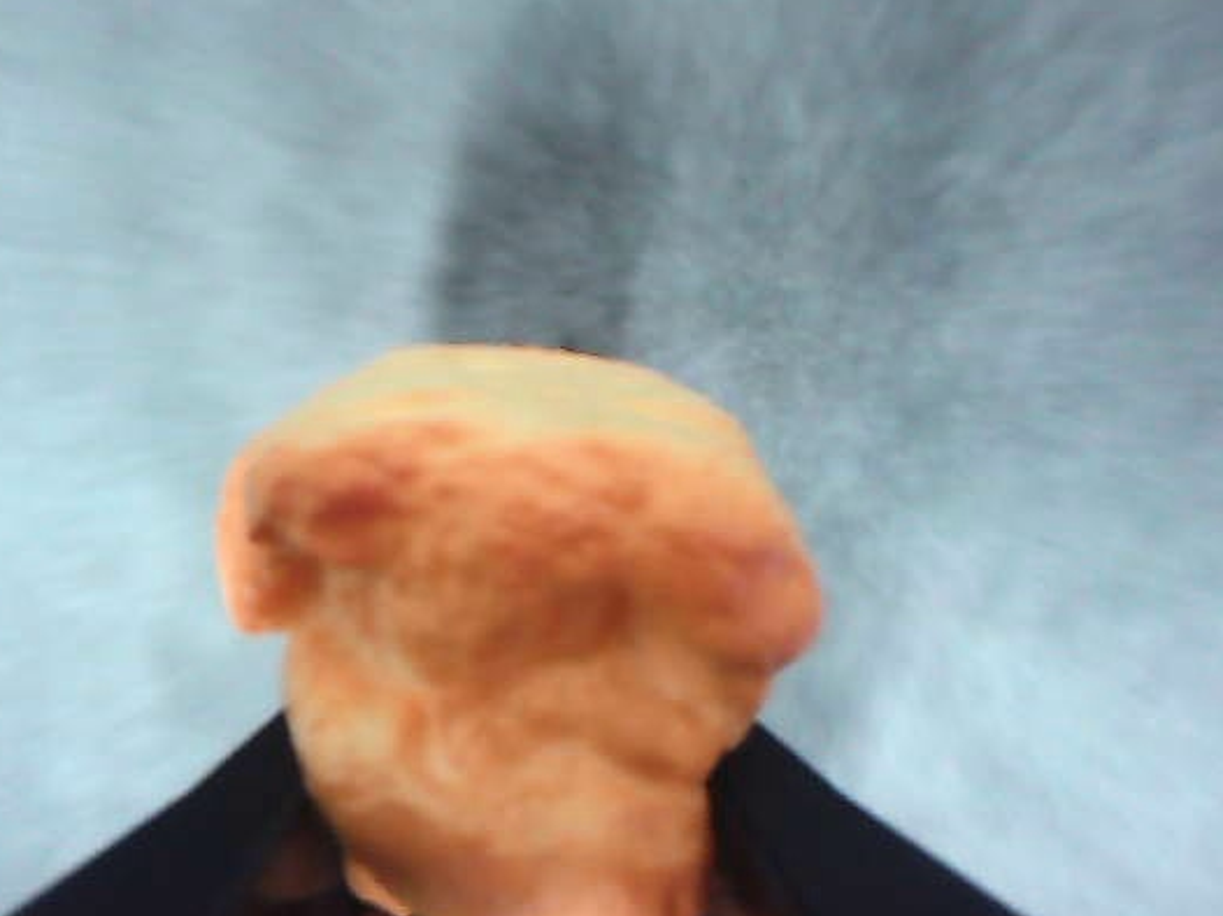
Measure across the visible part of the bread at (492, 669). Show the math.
Real span ≈ 4.2 cm
Edge pixels: (299, 755), (798, 535)
Apparent span = sqrt((798 - 299)^2 + (755 - 535)^2) = 545 px
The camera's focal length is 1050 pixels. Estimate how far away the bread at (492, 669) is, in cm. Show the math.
Depth = focal length * real span / apparent span = 1050 * 4.2 / 545 = 8.1 cm
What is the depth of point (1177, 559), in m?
0.13
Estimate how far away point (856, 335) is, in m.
0.12
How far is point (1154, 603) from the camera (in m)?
0.13
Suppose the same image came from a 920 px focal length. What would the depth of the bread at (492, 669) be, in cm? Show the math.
Depth = focal length * real span / apparent span = 920 * 4.2 / 545 = 7.1 cm
